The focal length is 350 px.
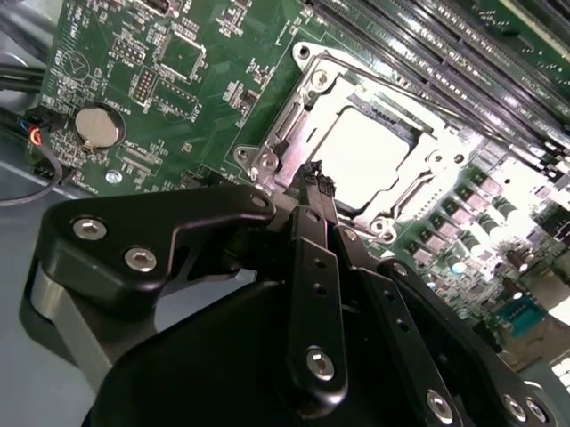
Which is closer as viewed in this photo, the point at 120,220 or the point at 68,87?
the point at 120,220

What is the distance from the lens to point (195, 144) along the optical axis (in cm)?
17.6

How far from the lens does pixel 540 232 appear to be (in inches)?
7.90

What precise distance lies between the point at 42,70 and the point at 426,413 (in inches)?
8.24

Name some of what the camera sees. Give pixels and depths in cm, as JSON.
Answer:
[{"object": "coin battery", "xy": [96, 127], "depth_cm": 16.6}, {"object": "cpu cover", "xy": [302, 106], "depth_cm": 16.0}]

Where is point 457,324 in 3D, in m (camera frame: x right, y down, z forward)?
(0.049, 0.032, 0.100)

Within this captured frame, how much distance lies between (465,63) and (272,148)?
3.69 inches

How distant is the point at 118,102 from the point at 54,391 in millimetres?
227

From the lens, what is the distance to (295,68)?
158 mm

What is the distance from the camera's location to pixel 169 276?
7.2 centimetres

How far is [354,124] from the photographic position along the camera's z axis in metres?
0.163

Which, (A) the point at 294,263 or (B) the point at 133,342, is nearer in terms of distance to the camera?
(B) the point at 133,342

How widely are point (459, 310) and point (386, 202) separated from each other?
104 millimetres

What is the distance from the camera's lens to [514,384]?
83mm

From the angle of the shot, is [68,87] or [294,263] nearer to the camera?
[294,263]

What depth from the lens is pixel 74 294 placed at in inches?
2.70

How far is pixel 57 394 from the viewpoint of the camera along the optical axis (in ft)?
0.851

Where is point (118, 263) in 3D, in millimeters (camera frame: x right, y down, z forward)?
(-32, 10, 67)
